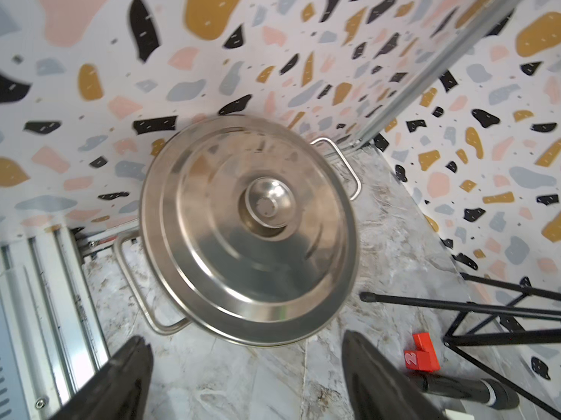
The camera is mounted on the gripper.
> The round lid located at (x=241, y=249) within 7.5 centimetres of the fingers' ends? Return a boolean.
False
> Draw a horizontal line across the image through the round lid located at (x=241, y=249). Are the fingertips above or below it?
Below
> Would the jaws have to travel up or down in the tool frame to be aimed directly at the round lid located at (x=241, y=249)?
Down
